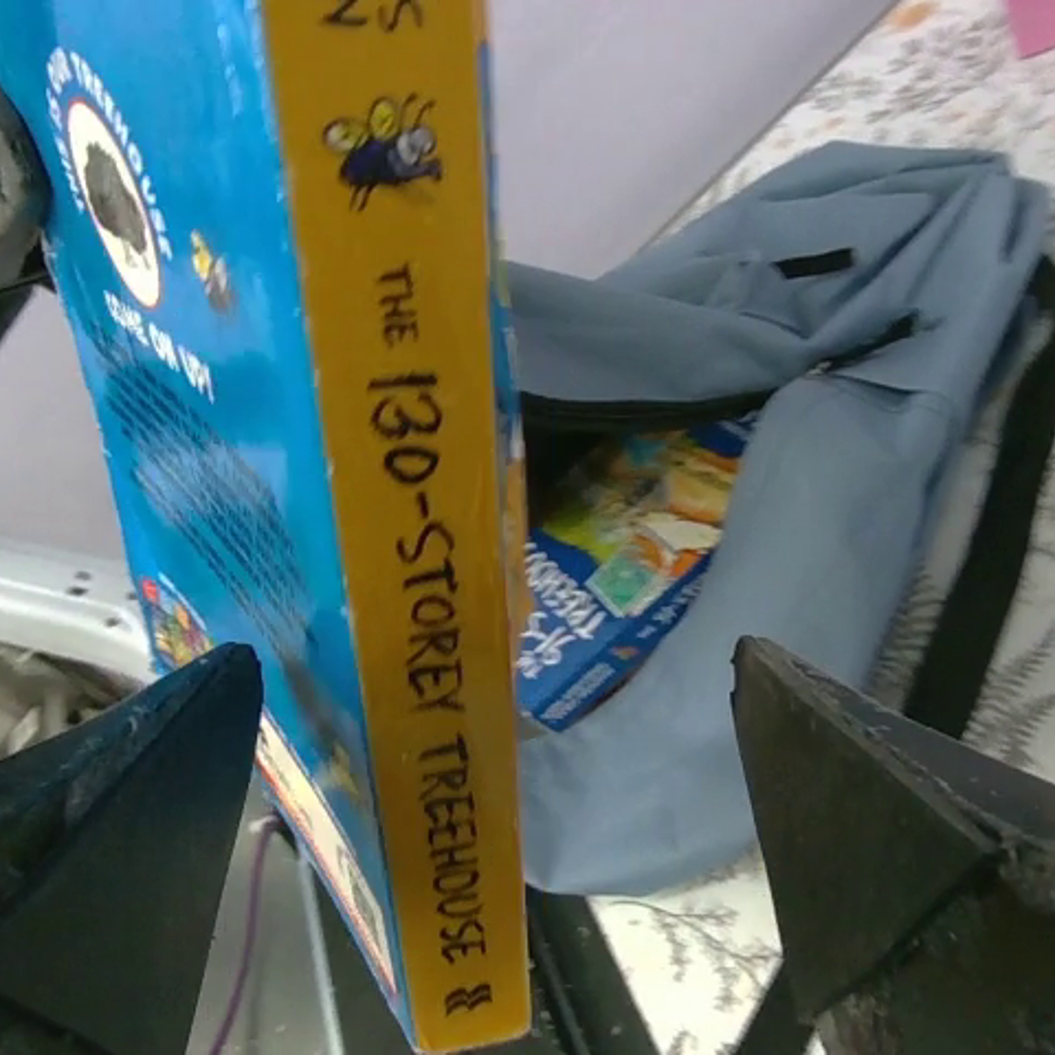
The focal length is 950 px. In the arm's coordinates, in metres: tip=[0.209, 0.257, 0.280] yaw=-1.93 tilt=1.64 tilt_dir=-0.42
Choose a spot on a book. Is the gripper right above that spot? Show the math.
Book: at (260, 132)
Spot straight below the gripper: (494, 655)
Error right in the image ~ 0.040 m, ignoring height (the point only appears left of the landing spot because of the viewpoint)
Error up in the image ~ -0.011 m, ignoring height (the point only appears above the landing spot because of the viewpoint)
Image right, in the arm's axes = (cos(yaw), sin(yaw)) = (cos(-1.93), sin(-1.93)) = (-0.352, -0.936)
Image up, in the arm's axes = (-sin(yaw), cos(yaw)) = (0.936, -0.352)
Move = error right * image right + error up * image up = 0.040 * (-0.352, -0.936) + (-0.011) * (0.936, -0.352) = (-0.024, -0.034) m
Goal = tip + move = (0.209, 0.257) + (-0.024, -0.034) = (0.185, 0.223) m
Distance to move = sqrt((-0.024)**2 + (-0.034)**2) = 0.042 m
Lined up (within 0.02 m)? 0.042 >= 0.02, so no
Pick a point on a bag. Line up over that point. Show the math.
Bag: at (829, 308)
Spot straight below the gripper: (494, 655)
Error right in the image ~ 0.045 m
Error up in the image ~ 0.281 m
Image right, in the arm's axes = (cos(yaw), sin(yaw)) = (cos(-1.93), sin(-1.93)) = (-0.352, -0.936)
Image up, in the arm's axes = (-sin(yaw), cos(yaw)) = (0.936, -0.352)
Move = error right * image right + error up * image up = 0.045 * (-0.352, -0.936) + 0.281 * (0.936, -0.352) = (0.247, -0.141) m
Goal = tip + move = (0.209, 0.257) + (0.247, -0.141) = (0.456, 0.116) m
Distance to move = sqrt(0.247**2 + (-0.141)**2) = 0.284 m
Lined up before the move (within 0.02 m)? 0.284 >= 0.02, so no
